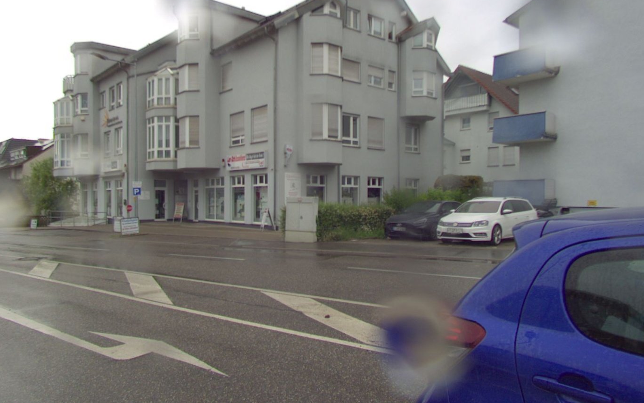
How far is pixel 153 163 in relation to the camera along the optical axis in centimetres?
2642

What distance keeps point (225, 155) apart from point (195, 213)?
515 centimetres

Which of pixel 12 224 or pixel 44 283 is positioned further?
pixel 12 224

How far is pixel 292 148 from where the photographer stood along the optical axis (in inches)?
874

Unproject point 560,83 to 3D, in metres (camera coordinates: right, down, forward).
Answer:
(9.74, -4.73, 20.55)

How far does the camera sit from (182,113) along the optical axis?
25251 mm

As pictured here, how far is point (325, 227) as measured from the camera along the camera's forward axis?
16860 mm

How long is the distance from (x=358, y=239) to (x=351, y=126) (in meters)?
9.75

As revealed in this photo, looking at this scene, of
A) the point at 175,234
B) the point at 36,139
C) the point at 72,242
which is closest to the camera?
the point at 72,242

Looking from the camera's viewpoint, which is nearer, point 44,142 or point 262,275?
point 262,275

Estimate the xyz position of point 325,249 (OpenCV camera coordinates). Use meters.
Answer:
(0.09, 1.65, 16.83)

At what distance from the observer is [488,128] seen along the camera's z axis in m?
39.9

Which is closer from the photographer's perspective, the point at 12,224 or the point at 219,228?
the point at 219,228

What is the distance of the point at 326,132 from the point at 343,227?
6401 mm

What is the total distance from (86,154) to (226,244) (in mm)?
19898

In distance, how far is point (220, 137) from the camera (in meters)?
25.6

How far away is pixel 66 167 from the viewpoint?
32.6 meters

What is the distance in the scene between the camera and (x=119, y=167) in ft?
92.5

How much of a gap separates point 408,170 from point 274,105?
33.8ft

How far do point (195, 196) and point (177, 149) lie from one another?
3.14 meters

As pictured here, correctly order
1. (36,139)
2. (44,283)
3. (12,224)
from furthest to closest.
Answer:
(36,139) → (12,224) → (44,283)

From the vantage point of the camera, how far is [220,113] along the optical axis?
25.6 metres

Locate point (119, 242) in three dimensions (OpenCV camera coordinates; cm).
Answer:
(-860, 170, 1926)
